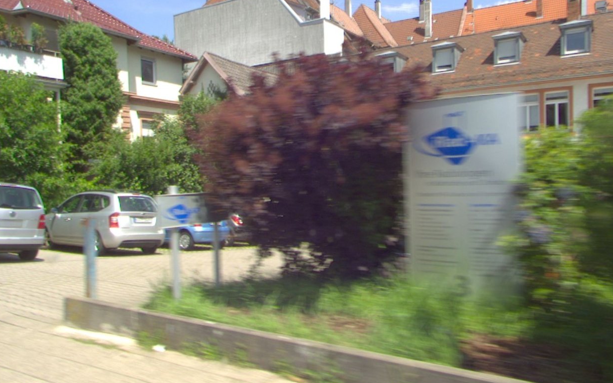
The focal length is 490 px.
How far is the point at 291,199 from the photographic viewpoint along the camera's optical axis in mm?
4714

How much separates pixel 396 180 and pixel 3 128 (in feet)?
39.2

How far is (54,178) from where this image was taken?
14.0m

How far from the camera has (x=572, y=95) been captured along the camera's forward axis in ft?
70.8

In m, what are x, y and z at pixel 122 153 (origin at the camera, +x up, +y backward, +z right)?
(1.31, -17.33, -6.58)

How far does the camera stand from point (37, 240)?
10.2 metres

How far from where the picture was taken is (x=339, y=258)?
5.57m

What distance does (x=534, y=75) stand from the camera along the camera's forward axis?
22.3 m

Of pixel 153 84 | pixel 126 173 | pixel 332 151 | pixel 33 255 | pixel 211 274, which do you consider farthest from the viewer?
pixel 153 84

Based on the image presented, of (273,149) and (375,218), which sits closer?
(273,149)

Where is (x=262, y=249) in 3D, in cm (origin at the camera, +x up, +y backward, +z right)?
(-57, -499, -45)

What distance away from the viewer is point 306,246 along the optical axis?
218 inches

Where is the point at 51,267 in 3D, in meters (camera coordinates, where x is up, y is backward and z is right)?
(-1.39, -9.15, -4.83)

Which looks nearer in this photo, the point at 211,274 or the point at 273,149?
the point at 273,149

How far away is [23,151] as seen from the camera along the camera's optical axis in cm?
1340

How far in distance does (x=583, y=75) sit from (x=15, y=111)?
21.3m

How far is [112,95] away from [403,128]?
1693cm

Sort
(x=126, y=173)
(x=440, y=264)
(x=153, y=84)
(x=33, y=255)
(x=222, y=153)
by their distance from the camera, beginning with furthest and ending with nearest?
(x=153, y=84), (x=126, y=173), (x=33, y=255), (x=222, y=153), (x=440, y=264)

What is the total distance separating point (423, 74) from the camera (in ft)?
14.2

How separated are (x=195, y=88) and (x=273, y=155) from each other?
2216cm

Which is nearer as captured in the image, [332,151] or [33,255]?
[332,151]

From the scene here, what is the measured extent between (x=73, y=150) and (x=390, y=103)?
1688 centimetres

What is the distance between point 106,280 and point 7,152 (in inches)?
301
